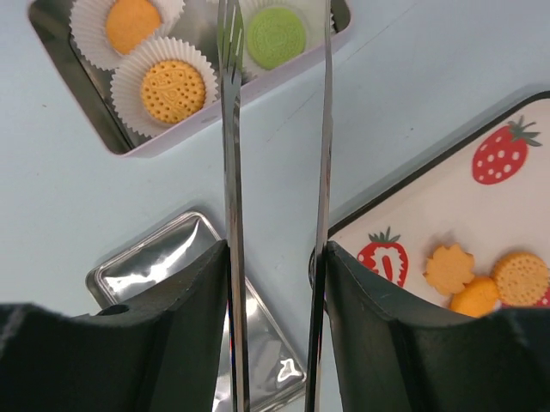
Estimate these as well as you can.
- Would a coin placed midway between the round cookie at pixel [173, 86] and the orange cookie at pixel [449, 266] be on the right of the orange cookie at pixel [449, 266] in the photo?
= no
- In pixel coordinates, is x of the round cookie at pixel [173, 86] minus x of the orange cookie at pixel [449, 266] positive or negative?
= negative
